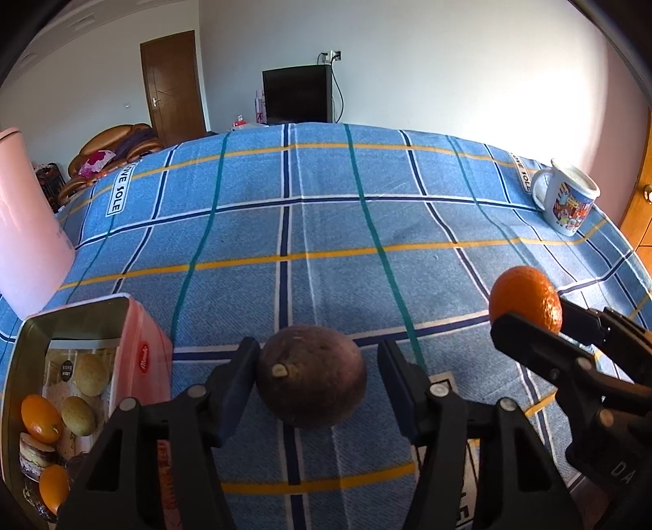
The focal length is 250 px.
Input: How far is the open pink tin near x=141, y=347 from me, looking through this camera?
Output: 101 mm.
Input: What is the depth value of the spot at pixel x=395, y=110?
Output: 1070 mm.
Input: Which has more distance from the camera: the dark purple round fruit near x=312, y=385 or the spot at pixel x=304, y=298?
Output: The spot at pixel x=304, y=298.
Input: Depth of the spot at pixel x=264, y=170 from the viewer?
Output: 256 mm.
